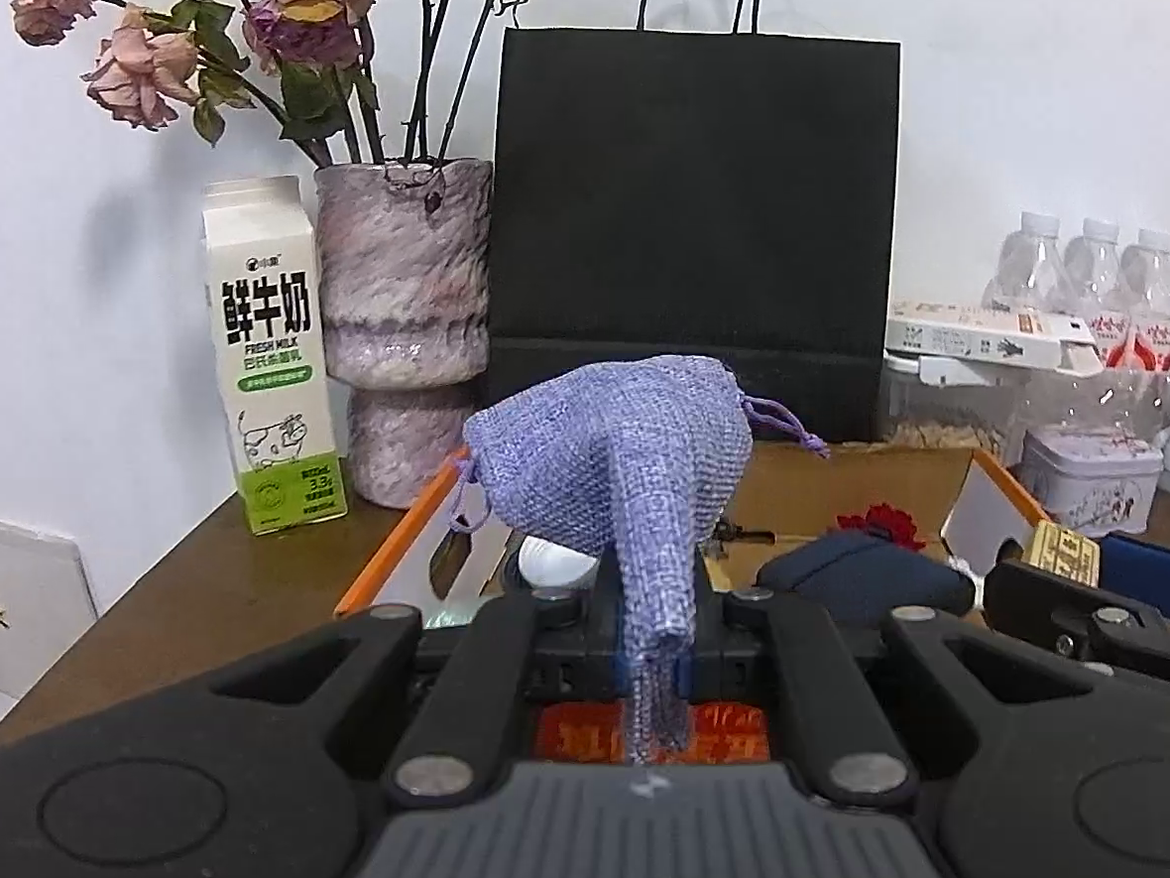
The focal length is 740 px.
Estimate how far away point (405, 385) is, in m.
0.46
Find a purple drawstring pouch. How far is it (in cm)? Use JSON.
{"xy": [632, 457], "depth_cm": 14.0}
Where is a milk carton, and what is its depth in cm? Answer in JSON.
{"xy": [262, 287], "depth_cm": 41.6}
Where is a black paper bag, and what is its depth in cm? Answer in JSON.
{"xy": [697, 192], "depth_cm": 44.4}
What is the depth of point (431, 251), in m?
0.45
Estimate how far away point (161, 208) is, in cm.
55.6
